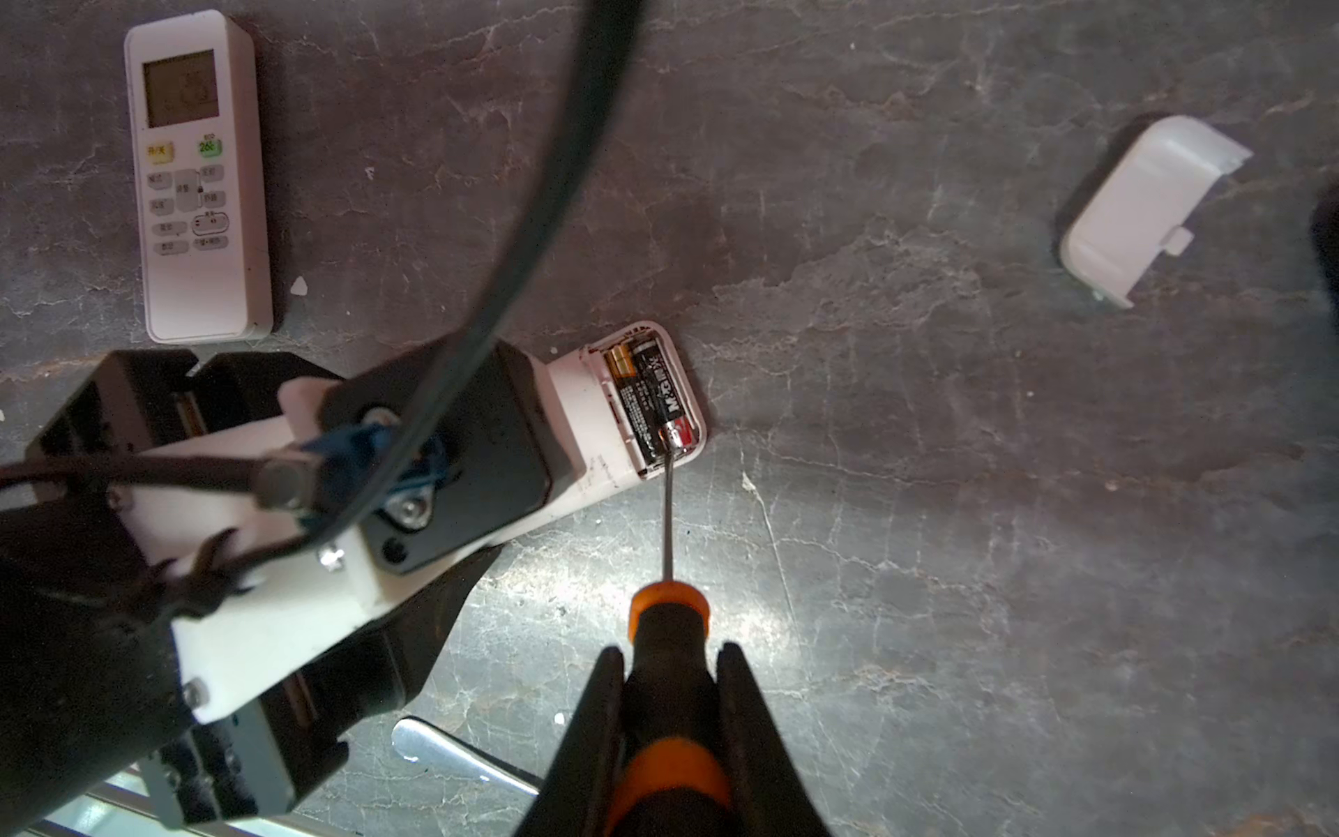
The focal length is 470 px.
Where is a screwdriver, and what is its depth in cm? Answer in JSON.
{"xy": [671, 792], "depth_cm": 5.8}
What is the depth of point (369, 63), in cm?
20.8
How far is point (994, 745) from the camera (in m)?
0.176
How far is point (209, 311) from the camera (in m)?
0.205
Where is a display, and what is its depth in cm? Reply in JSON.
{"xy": [178, 79], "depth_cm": 20.5}
